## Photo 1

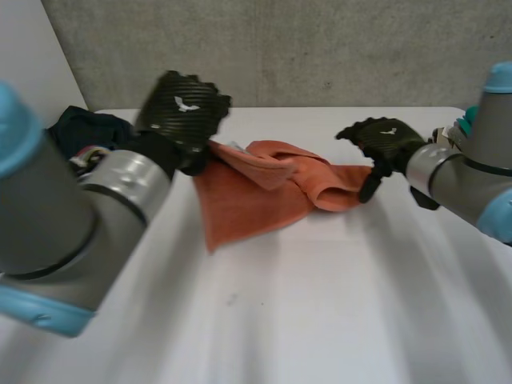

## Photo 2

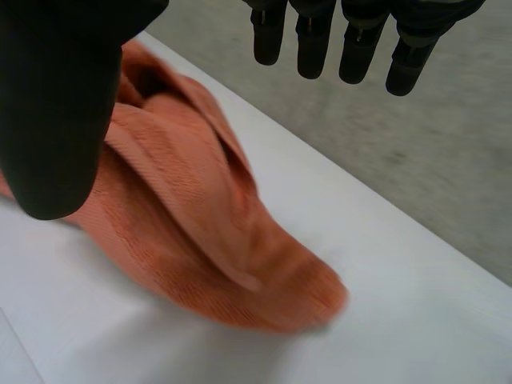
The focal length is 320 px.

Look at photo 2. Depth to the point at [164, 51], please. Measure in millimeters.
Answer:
Roughly 766 millimeters.
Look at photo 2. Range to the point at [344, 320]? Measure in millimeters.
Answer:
About 271 millimeters.
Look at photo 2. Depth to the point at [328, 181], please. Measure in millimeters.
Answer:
523 millimeters, roughly.
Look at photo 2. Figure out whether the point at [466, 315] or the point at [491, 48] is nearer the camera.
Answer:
It's the point at [466, 315].
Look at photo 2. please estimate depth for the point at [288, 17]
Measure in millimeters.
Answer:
The camera is 605 millimeters from the point at [288, 17].
